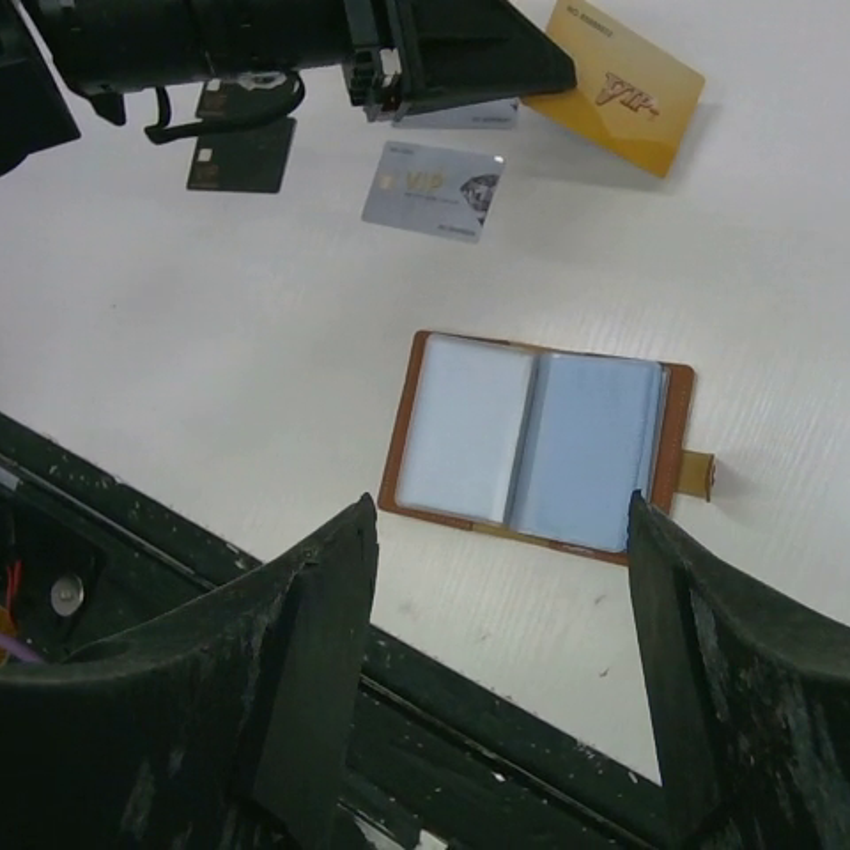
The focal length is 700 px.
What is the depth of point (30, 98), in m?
0.240
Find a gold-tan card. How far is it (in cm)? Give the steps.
Pixel: (633, 105)
Edges: (586, 138), (640, 36)
Size in the image = √((640 - 586)² + (138 - 36)²) = 115 px
True size ≈ 5.6 cm
Depth = focal length × true size / size in the image = 700 × 5.6 / 115 = 34.1 cm
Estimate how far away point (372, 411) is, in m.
0.411
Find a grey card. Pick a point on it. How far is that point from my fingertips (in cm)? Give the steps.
Where the fingertips would meet: at (500, 520), depth ≈ 14.9 cm
Grey card: at (427, 190), depth ≈ 41.9 cm
Forward = object depth - fingertip depth = 41.9 - 14.9 = 27.0 cm
Right of the fingertips ≈ -5.5 cm
Down from the fingertips ≈ -16.4 cm
Distance = √(forward² + right² + down²) = √(27.0² + (-5.5)² + (-16.4)²) = 32.1 cm
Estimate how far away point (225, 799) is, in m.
0.074
